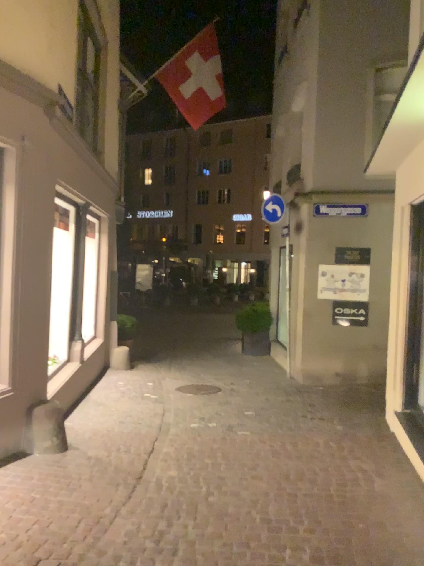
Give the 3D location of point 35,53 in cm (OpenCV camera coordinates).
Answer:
(-158, -201, 422)

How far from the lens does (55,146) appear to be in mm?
4758

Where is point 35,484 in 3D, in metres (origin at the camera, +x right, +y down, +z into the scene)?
(-1.34, 1.58, 3.57)

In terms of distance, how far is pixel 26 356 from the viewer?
4.25m

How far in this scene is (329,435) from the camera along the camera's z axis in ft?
16.3

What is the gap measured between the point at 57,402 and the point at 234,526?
7.94ft

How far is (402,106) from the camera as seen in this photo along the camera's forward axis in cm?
335

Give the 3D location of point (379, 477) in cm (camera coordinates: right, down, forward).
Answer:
(140, 166, 389)

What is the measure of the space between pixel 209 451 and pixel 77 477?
4.21 ft

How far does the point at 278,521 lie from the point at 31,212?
3.24 m

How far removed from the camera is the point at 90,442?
15.0 ft

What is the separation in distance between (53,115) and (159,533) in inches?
150

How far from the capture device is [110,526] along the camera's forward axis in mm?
3057

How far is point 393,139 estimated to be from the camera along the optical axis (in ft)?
13.8

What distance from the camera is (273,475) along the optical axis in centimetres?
390

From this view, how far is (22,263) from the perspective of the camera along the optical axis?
4.15 metres
